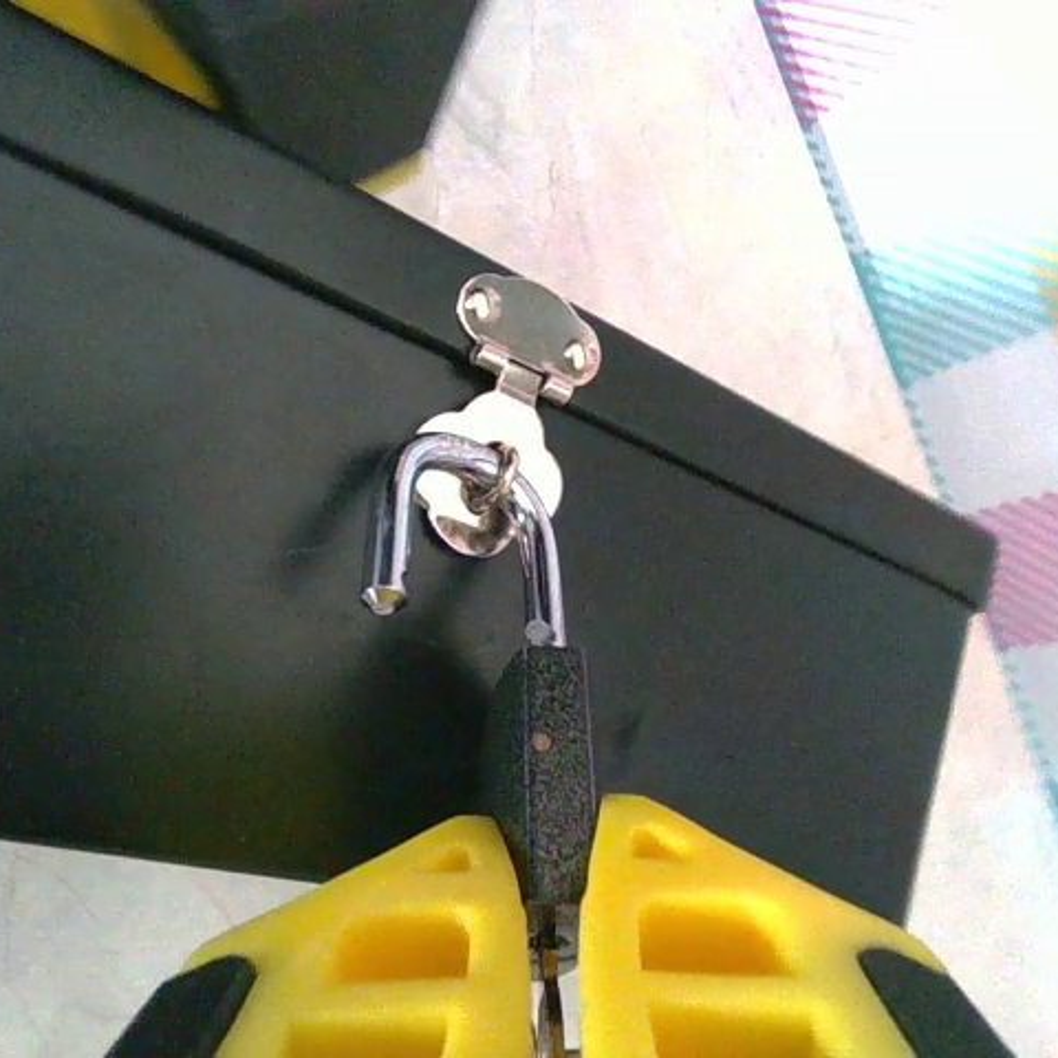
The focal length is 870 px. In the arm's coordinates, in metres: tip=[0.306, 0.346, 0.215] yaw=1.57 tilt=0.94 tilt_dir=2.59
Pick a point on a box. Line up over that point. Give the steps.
Box: pixel (104, 441)
Spot straight below the gripper: (426, 848)
Error right in the image ≈ -0.045 m
Error up in the image ≈ 0.047 m
Image right, in the arm's axes = (cos(yaw), sin(yaw)) = (cos(1.57), sin(1.57)) = (0.001, 1.000)
Image up, in the arm's axes = (-sin(yaw), cos(yaw)) = (-1.000, 0.001)
Move = error right · image right + error up · image up = -0.045 · (0.001, 1.000) + 0.047 · (-1.000, 0.001) = (-0.047, -0.045) m
New position = tip + move = (0.306, 0.346) + (-0.047, -0.045) = (0.259, 0.301) m
Length of the move = √((-0.047)² + (-0.045)²) = 0.065 m
Lined up before moving (within 0.02 m)? 0.065 ≥ 0.02, so no
